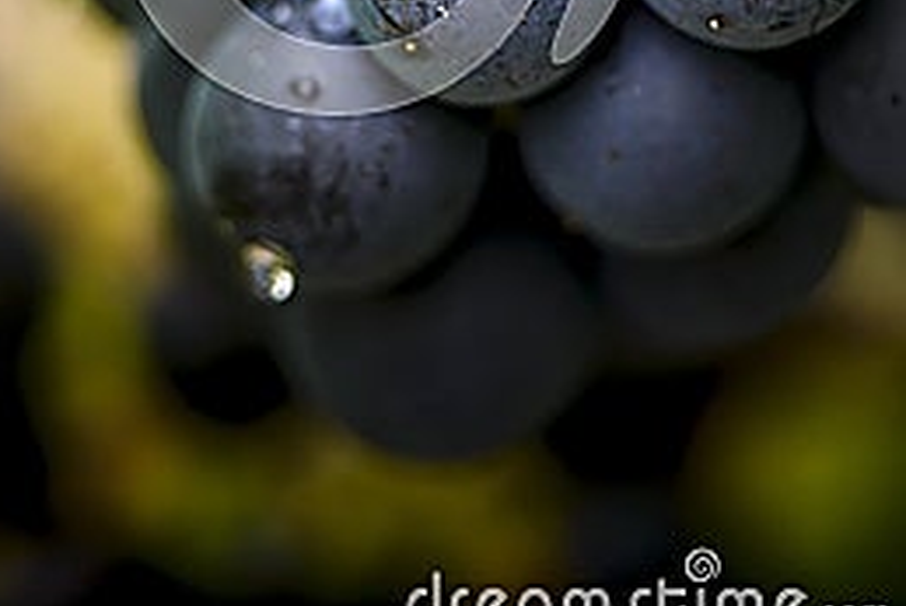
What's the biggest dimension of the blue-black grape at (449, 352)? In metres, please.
0.014 m.

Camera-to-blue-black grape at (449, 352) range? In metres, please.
0.156 m.

